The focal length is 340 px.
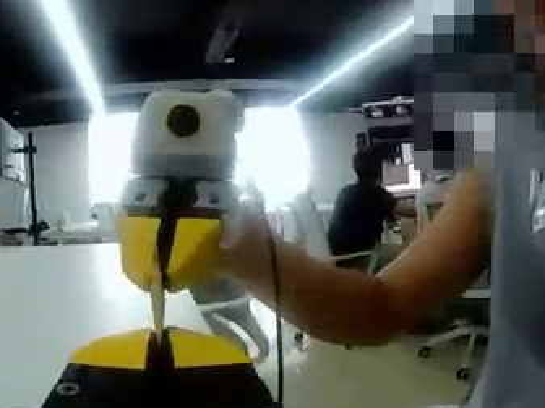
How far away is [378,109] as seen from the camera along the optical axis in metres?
2.505

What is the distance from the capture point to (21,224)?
1.742 metres

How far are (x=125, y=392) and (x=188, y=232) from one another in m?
0.092

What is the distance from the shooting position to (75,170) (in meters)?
4.137

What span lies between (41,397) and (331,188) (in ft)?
16.515

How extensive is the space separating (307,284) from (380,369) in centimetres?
177.5

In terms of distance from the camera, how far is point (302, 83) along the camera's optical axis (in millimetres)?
4712

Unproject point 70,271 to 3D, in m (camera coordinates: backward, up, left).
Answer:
(-0.973, -0.237, 0.646)

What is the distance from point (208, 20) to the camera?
2998 mm

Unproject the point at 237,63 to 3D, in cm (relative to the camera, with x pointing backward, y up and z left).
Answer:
(-411.6, 177.3, 38.2)

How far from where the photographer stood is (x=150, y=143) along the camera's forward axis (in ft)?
0.708

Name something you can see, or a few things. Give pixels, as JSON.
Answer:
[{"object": "thin yellow coffee pouch", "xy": [156, 306]}]

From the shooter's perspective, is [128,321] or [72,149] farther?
[72,149]

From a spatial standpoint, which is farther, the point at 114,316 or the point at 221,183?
the point at 114,316

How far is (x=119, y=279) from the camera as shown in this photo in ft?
2.861

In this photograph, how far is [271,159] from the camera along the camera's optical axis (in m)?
4.935

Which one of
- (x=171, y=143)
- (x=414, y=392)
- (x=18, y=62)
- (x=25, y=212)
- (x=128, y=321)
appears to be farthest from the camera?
(x=18, y=62)

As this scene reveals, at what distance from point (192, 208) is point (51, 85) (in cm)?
472.9
